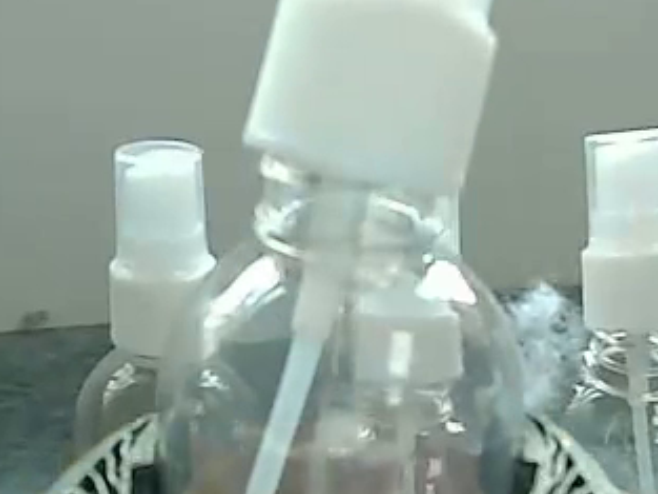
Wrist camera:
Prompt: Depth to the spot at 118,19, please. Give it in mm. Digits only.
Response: 388

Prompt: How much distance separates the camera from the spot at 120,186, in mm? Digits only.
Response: 190

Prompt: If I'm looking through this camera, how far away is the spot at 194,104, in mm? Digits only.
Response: 408

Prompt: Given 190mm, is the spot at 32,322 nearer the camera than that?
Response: No

